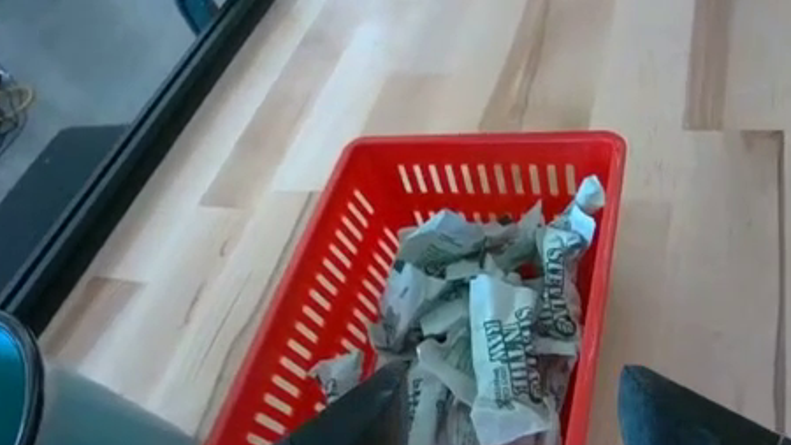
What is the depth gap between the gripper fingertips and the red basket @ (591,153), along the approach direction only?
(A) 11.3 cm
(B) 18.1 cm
(A)
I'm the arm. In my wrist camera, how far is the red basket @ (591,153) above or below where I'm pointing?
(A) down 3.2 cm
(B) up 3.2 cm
(B)
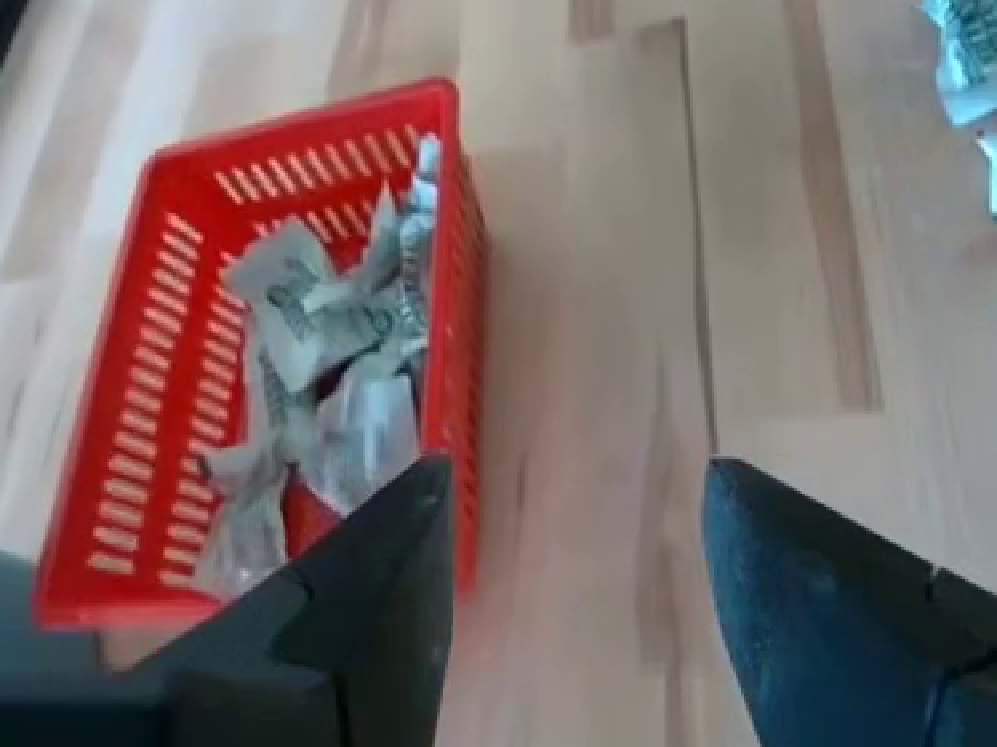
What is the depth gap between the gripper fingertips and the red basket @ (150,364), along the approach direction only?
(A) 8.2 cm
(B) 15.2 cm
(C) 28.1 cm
(B)
